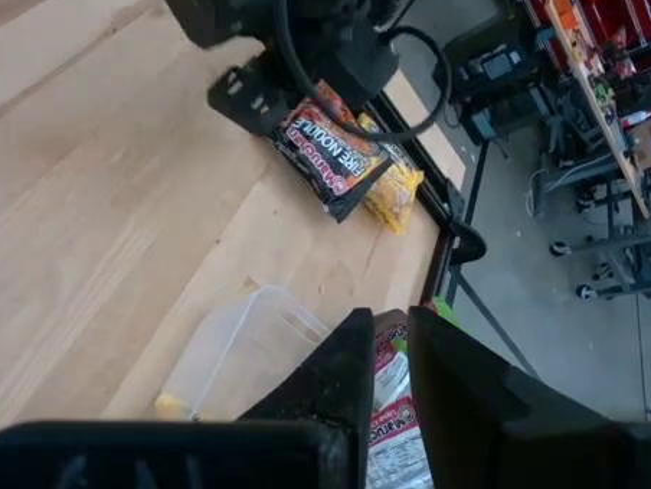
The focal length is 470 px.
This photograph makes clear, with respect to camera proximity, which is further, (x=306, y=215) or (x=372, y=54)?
(x=306, y=215)

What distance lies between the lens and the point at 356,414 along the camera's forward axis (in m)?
0.061

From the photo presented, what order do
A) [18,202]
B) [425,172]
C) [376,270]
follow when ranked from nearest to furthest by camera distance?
[18,202]
[376,270]
[425,172]

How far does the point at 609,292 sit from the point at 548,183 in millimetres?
1067

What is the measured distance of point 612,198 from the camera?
12.303 feet

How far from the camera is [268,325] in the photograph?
0.470m

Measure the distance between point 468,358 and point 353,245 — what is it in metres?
0.514

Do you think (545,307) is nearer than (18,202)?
No

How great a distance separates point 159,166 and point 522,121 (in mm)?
2821

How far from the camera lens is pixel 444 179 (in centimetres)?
76.1

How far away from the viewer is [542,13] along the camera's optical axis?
8.949ft

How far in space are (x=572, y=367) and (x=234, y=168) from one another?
3506mm

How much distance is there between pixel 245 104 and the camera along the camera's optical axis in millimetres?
352

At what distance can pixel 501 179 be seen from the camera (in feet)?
10.216

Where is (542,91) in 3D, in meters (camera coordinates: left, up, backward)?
(-1.243, 0.875, -2.610)

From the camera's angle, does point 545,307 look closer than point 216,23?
No

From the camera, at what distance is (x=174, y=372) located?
1.282 feet

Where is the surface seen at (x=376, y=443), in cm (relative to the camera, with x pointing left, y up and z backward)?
(-4.6, -17.8, -41.3)

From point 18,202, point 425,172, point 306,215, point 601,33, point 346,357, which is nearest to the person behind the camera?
point 346,357

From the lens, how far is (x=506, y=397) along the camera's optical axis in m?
0.063

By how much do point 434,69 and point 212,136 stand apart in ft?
8.445

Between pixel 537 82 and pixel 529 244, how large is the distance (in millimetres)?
1121

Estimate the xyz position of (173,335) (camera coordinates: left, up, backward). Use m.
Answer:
(0.127, -0.076, -0.397)
